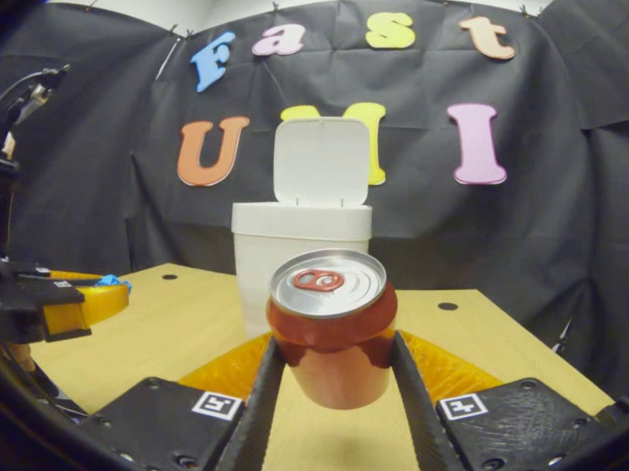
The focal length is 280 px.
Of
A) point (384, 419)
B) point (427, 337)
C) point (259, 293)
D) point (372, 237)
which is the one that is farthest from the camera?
point (372, 237)

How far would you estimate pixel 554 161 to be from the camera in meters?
0.540

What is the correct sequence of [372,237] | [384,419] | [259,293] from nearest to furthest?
[384,419] → [259,293] → [372,237]

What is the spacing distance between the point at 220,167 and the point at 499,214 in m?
0.917

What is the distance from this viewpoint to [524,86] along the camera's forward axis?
20.97 inches

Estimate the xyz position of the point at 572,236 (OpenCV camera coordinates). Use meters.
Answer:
(0.779, 0.021, 0.534)

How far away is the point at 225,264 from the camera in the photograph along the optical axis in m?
0.906

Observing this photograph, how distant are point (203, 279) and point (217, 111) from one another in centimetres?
69.9

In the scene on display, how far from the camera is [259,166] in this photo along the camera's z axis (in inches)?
33.59

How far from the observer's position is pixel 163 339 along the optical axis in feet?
1.400

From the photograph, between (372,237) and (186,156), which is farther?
(186,156)

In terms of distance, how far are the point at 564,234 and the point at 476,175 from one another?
14.53 inches

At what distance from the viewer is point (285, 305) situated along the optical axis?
108 mm

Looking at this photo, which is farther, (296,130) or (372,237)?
(372,237)

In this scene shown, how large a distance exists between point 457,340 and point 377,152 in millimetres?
612

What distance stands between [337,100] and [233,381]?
2.923 feet

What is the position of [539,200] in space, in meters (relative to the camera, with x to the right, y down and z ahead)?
(0.658, -0.107, 0.580)

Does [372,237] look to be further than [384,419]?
Yes

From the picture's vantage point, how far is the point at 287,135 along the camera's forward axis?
0.498m

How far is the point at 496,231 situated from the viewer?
2.124 feet

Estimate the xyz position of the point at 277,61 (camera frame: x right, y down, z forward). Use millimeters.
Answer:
(-166, -753, 827)

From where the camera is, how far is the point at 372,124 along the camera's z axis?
746 mm

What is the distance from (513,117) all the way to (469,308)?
65.6cm
